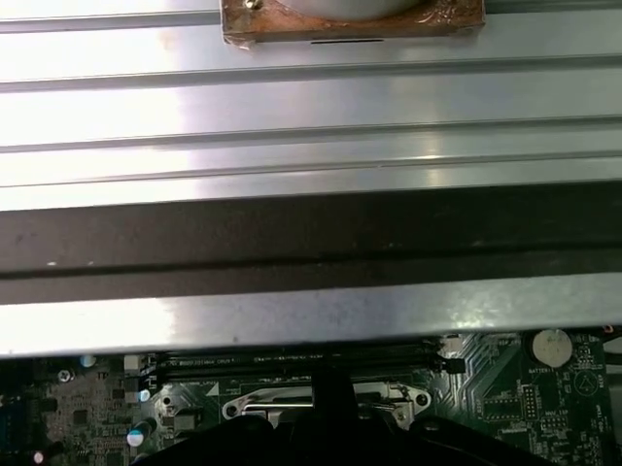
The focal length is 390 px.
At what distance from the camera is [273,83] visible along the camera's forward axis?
233 millimetres

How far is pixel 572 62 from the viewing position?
0.239 m

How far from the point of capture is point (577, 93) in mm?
237

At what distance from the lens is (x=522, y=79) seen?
0.777ft

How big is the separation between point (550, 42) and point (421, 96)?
90mm

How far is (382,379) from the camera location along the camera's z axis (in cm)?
18.9

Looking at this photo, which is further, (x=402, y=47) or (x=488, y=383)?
(x=402, y=47)

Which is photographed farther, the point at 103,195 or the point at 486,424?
the point at 103,195

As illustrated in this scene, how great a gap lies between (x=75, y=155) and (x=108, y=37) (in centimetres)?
7.5

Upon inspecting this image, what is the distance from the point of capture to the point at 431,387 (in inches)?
7.54

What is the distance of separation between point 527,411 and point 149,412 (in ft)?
0.618

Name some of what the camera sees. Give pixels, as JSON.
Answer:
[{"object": "case wall", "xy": [311, 234]}]

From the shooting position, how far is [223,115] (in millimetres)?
230

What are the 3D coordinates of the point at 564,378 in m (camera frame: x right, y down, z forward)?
(0.129, 0.072, 0.193)

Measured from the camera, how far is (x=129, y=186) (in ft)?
0.747

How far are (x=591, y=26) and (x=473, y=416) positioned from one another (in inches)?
9.70

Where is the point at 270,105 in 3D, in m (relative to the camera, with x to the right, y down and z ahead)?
(-0.023, -0.079, 0.232)
